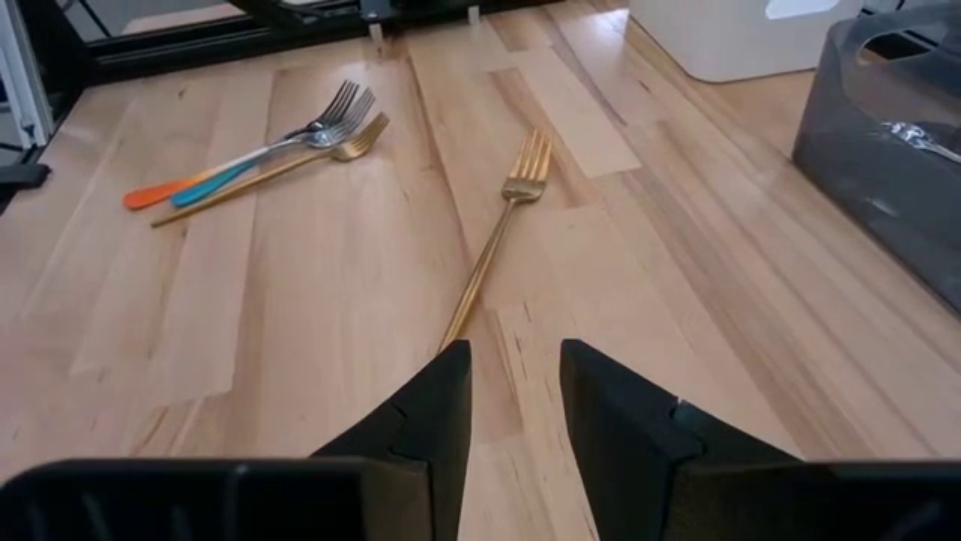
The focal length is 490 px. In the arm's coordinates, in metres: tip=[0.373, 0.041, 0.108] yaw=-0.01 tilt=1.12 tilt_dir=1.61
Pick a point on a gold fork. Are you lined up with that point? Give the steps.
Gold fork: pixel (499, 239)
Spot straight below the gripper: (530, 523)
Error right in the image ≈ -0.008 m
Error up in the image ≈ 0.161 m
Image right, in the arm's axes = (cos(yaw), sin(yaw)) = (cos(-0.01), sin(-0.01)) = (1.000, -0.010)
Image up, in the arm's axes = (-sin(yaw), cos(yaw)) = (0.010, 1.000)
Move = error right * image right + error up * image up = -0.008 * (1.000, -0.010) + 0.161 * (0.010, 1.000) = (-0.006, 0.161) m
Target = tip + move = (0.373, 0.041) + (-0.006, 0.161) = (0.367, 0.202) m
Length of the move = sqrt((-0.006)^2 + 0.161^2) = 0.161 m
Lined up (within 0.02 m)? 0.161 >= 0.02, so no
